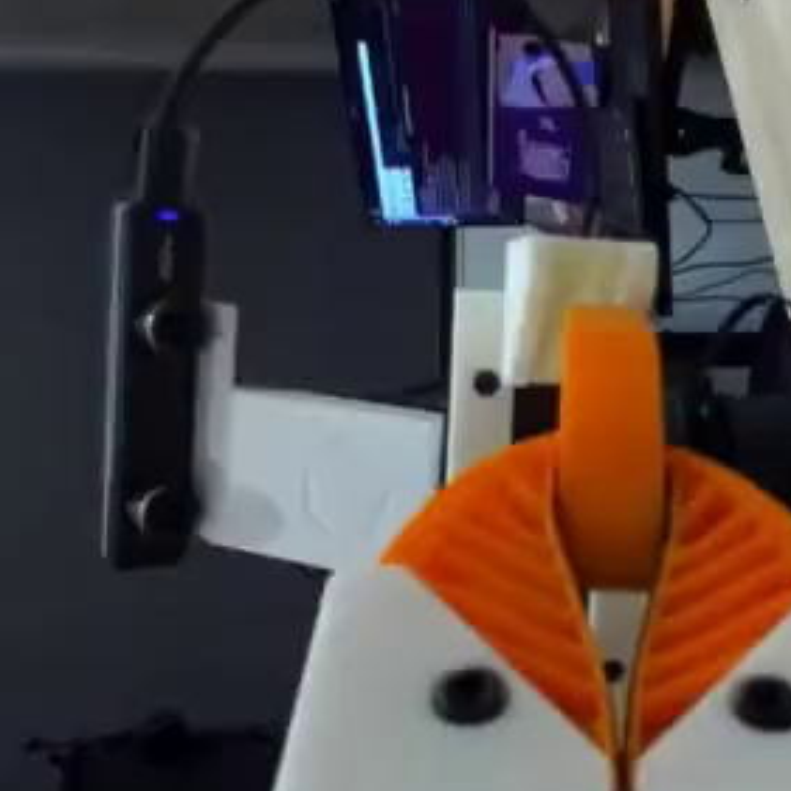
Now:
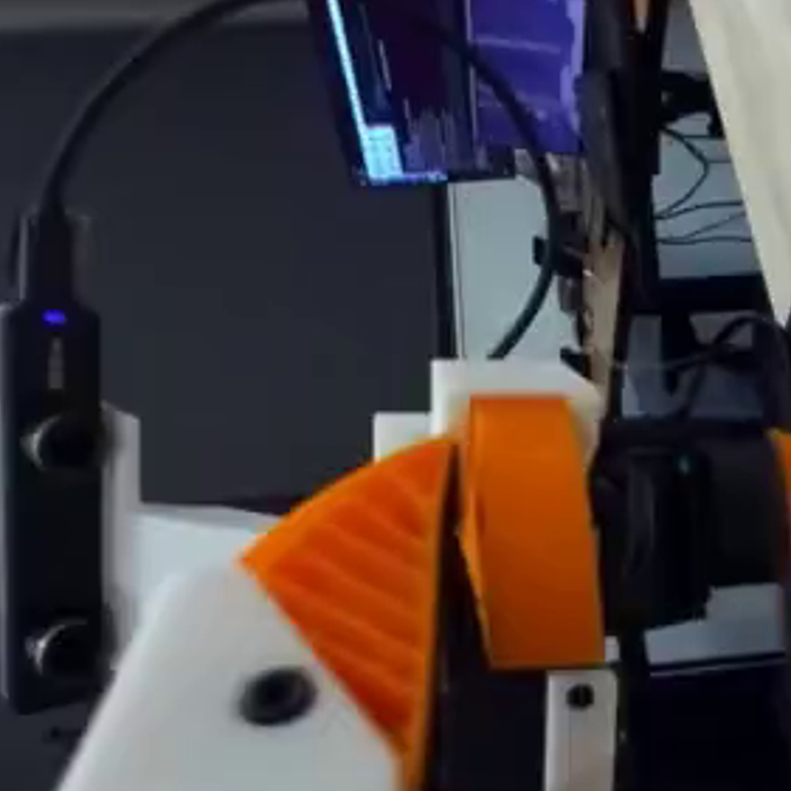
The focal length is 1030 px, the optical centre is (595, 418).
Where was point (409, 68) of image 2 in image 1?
[431, 115]
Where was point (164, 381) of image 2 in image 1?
hidden
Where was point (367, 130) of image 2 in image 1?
[385, 172]
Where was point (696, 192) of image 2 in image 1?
[699, 250]
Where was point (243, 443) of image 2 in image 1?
hidden
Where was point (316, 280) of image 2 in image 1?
[327, 315]
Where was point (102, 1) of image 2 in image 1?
[138, 41]
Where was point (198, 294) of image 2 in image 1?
hidden
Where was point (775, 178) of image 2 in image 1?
out of view
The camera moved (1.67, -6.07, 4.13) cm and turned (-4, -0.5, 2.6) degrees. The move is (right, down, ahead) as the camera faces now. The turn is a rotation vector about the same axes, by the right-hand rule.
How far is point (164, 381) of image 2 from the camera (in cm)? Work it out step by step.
In image 1: hidden, so can't triangulate
Depth by eye ≈ 216.3 cm
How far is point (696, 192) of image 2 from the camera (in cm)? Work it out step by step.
In image 1: (699, 250)
Lens distortion: small
Without the rotation = (699, 250) rotated by (4, 0.5, -2.6) degrees = (700, 170)
Disparity in y = 170 − 192 = -22 px
Pixels from centre = 170 − 418 = -248 px
Depth = (focal length × move down − pixels from centre × move ahead) ÷ disparity = (1030 × (-6.07) − (-248) × 4.13) ÷ (-22) = (-6252.1 − (-1024.24)) ÷ (-22) = -5227.86 ÷ (-22) = 237.6 cm
